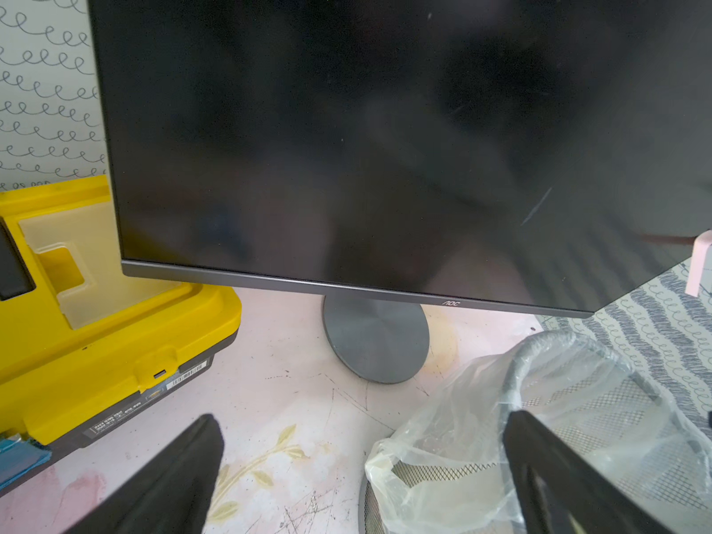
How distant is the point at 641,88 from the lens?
0.575 feet

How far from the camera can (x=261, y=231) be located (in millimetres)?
209

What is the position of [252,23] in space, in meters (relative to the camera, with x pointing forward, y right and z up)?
(0.123, -0.043, 0.094)

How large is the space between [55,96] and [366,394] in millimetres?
500

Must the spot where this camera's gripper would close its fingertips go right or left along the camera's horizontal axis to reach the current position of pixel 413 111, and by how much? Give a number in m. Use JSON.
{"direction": "right", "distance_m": 0.029}

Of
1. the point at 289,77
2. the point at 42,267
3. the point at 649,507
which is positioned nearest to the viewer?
the point at 289,77

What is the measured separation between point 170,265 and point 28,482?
0.24 metres

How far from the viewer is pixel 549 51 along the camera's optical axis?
5.91 inches

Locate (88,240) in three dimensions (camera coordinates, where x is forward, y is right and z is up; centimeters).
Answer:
(23.3, -20.2, 1.9)

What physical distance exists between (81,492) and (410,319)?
1.432 feet

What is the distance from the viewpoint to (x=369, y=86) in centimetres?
14.9

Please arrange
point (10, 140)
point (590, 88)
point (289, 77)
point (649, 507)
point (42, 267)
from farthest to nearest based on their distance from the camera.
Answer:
1. point (10, 140)
2. point (649, 507)
3. point (42, 267)
4. point (590, 88)
5. point (289, 77)

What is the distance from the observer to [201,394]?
1.184 ft

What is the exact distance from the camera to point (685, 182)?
0.25 metres

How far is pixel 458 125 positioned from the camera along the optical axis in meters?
0.17

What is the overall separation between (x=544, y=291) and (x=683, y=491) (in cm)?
19.6

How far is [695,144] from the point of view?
0.724ft

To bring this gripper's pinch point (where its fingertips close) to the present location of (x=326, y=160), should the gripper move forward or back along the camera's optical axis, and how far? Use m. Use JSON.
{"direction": "forward", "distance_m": 0.080}

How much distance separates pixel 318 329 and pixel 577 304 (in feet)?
1.26

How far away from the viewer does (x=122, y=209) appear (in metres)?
0.18

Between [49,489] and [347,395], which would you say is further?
[347,395]

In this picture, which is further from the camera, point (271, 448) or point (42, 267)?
point (271, 448)

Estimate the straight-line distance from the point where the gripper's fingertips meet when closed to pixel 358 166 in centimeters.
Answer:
13.8

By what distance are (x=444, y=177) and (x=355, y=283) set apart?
0.396ft

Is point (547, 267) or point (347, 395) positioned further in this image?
point (347, 395)

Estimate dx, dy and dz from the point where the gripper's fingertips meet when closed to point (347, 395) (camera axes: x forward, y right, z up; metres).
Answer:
(0.330, -0.015, -0.121)

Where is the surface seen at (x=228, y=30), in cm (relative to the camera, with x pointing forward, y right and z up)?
(12.3, -5.3, 9.1)
